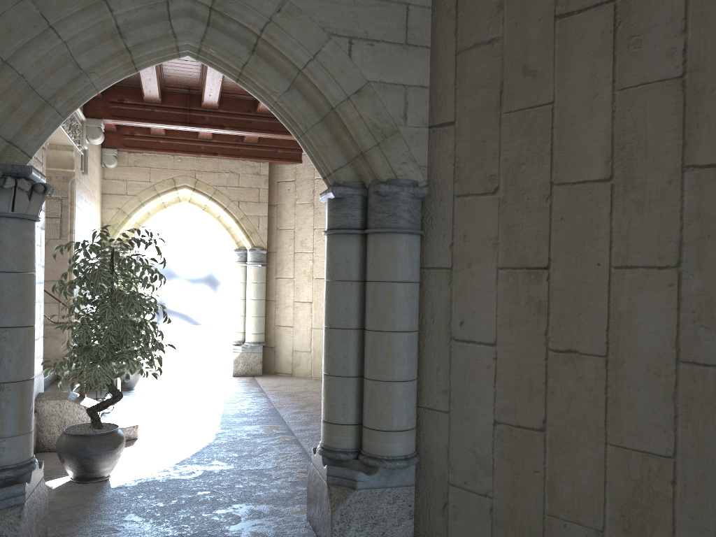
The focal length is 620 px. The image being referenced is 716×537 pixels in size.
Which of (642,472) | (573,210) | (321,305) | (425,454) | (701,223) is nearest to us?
(701,223)

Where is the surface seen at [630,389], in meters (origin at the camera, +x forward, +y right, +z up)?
(2.31, 1.02, -0.34)

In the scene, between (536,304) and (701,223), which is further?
(536,304)

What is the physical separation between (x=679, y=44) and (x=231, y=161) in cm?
686

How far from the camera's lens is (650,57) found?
227 cm

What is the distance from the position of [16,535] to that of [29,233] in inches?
49.0

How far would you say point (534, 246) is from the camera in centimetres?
260

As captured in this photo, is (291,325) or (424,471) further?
(291,325)

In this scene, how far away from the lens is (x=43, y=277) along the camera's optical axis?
4.68 m

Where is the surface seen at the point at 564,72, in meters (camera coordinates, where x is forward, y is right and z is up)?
(2.51, 0.84, 0.91)

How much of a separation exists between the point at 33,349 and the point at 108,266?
1132 mm

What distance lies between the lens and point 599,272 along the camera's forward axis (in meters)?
2.40

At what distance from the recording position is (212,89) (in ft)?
19.9

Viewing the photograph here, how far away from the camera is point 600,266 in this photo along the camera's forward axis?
2397mm

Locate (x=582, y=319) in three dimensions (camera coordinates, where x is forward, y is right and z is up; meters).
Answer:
(2.45, 0.89, -0.09)

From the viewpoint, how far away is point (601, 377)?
2.39m

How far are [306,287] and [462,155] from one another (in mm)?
5739

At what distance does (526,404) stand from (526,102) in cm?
128

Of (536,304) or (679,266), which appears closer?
(679,266)

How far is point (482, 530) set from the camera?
9.12 ft

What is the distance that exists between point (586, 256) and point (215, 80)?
441 cm

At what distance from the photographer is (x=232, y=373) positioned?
842 centimetres

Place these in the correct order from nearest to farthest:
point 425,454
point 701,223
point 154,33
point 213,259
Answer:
point 701,223 < point 154,33 < point 425,454 < point 213,259
